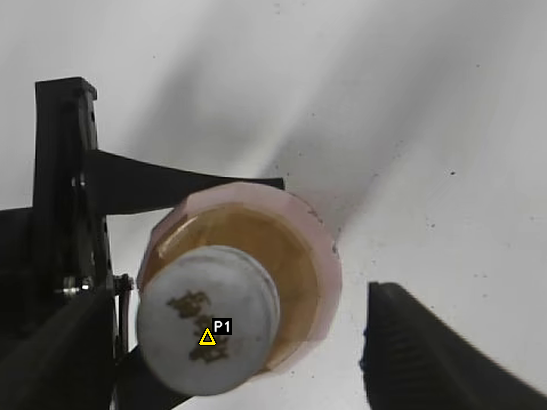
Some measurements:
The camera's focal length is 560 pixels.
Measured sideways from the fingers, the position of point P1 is 0.007 m left.
